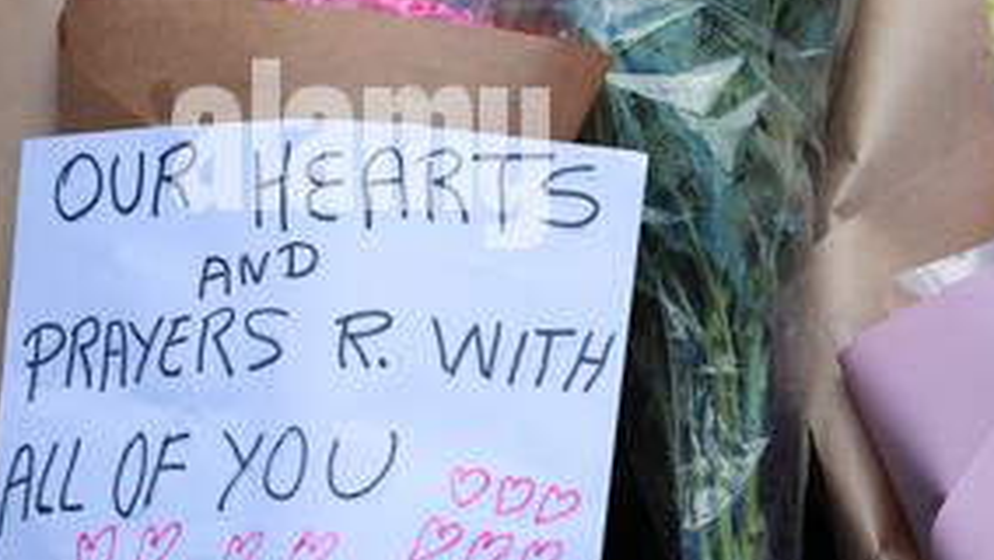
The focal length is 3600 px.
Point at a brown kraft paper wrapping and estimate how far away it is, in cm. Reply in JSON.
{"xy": [215, 47], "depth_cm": 171.0}
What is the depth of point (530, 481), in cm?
167.3
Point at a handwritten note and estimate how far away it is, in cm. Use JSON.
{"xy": [313, 369], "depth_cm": 167.5}
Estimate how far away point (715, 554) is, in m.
1.71
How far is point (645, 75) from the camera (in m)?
1.72
